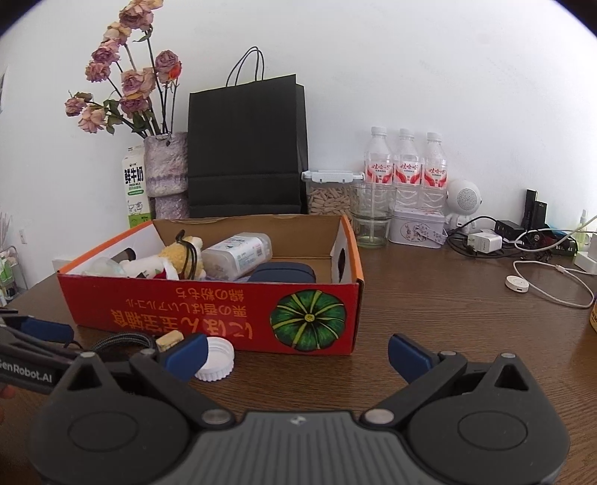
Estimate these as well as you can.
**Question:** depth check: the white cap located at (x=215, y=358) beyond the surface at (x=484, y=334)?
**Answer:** No.

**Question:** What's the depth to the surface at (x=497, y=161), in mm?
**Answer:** That's 503 mm.

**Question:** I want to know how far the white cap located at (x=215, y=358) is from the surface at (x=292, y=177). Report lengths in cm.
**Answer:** 39.9 cm

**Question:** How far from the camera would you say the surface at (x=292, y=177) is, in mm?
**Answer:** 514 mm or so.

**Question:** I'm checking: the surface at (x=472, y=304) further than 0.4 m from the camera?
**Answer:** No.

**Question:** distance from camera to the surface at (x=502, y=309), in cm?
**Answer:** Maybe 27.6 cm.

